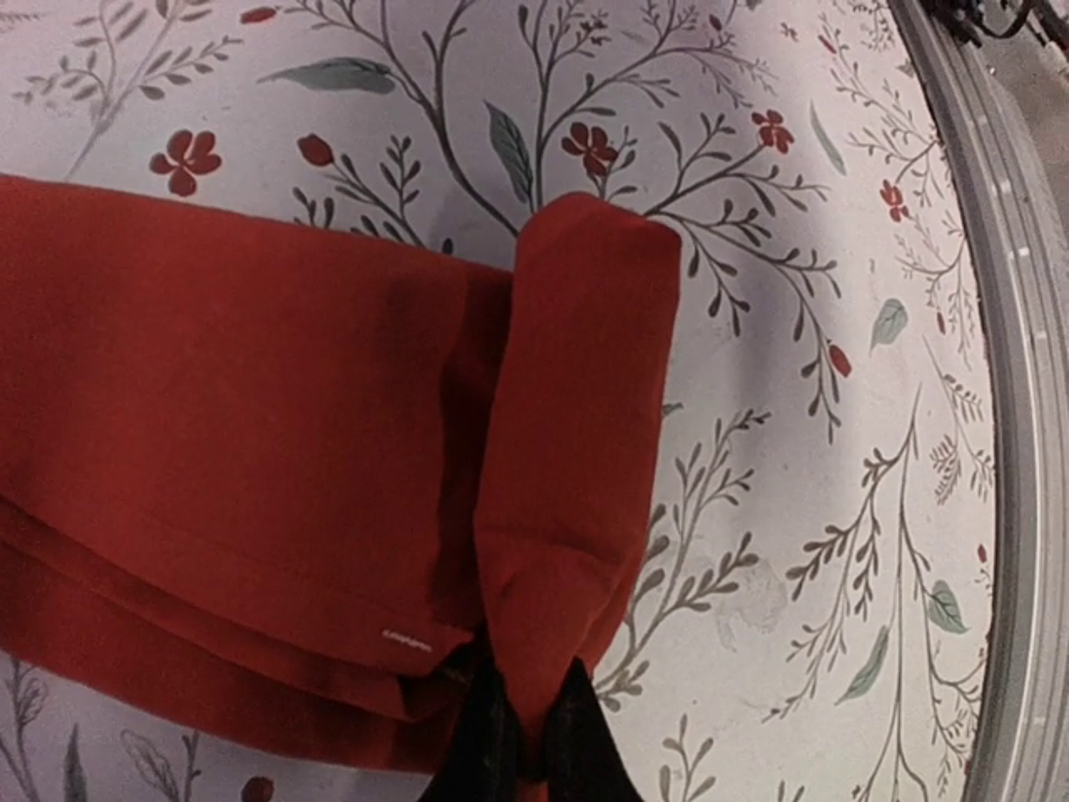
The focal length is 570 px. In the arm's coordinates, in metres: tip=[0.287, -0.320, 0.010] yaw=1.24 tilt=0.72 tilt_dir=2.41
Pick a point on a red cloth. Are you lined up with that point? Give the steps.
Red cloth: at (306, 455)
Where the gripper would land, going straight down: (515, 668)
Offset right in the picture ≈ -0.039 m
Offset up in the picture ≈ 0.040 m
Picture right, in the arm's axes = (cos(yaw), sin(yaw)) = (cos(1.24), sin(1.24)) = (0.325, 0.946)
Picture up, in the arm's axes = (-sin(yaw), cos(yaw)) = (-0.946, 0.325)
Move = offset right × picture right + offset up × picture up = -0.039 × (0.325, 0.946) + 0.040 × (-0.946, 0.325) = (-0.051, -0.024) m
New position = tip + move = (0.287, -0.320) + (-0.051, -0.024) = (0.236, -0.344) m
Distance to move = √((-0.051)² + (-0.024)²) = 0.056 m
Lined up (within 0.02 m)? 0.056 ≥ 0.02, so no
